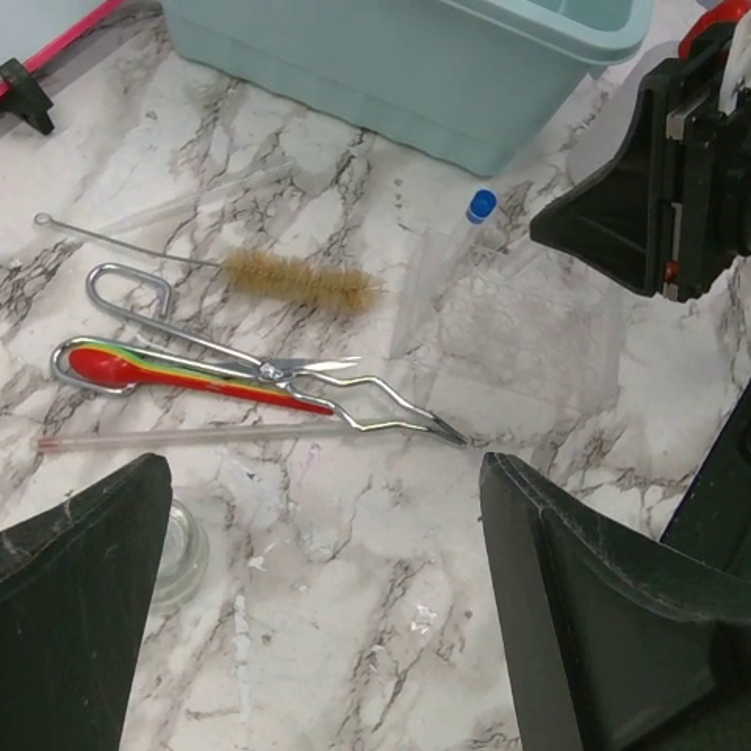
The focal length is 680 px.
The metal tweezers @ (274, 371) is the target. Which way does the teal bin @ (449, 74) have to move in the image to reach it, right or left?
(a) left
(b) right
a
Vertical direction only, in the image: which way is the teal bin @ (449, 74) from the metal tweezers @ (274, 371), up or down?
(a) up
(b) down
a
